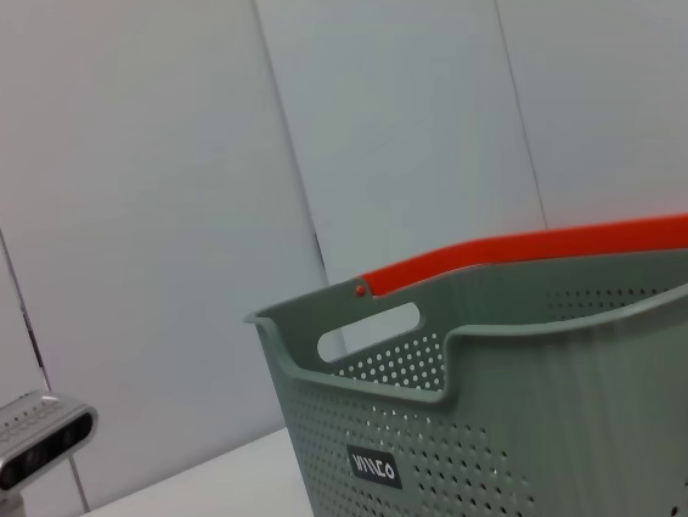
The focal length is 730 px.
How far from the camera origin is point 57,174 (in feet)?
2.84

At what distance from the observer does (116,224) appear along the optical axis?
0.89 metres

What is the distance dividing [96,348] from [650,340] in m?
0.72

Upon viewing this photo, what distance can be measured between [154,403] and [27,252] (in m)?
0.23

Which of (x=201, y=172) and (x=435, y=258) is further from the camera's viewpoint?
(x=201, y=172)

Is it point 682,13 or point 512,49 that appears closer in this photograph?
point 682,13

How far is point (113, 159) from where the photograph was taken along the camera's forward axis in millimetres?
890

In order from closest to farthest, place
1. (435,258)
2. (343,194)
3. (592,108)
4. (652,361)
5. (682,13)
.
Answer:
(652,361) < (682,13) < (592,108) < (435,258) < (343,194)

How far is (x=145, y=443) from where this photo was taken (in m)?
0.90

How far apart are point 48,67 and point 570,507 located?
769 millimetres

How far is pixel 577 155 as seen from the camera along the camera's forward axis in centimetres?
59.7

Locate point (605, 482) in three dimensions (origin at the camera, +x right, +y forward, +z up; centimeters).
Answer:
(11.0, 31.1, -9.4)

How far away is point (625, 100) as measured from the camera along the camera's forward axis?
0.55m

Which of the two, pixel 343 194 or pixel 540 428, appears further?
pixel 343 194

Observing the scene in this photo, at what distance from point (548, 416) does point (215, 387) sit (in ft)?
2.21

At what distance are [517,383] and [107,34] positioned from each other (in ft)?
2.43

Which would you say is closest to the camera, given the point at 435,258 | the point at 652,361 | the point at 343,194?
the point at 652,361

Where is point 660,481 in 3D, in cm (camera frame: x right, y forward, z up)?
(13.5, 31.5, -9.5)

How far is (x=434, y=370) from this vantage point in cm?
68.6

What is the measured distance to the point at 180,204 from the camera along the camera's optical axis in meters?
0.92

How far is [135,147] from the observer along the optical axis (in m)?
0.90

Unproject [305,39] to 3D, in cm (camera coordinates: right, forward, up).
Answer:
(-4.6, 88.4, 26.3)

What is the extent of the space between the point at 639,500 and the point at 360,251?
2.023 feet
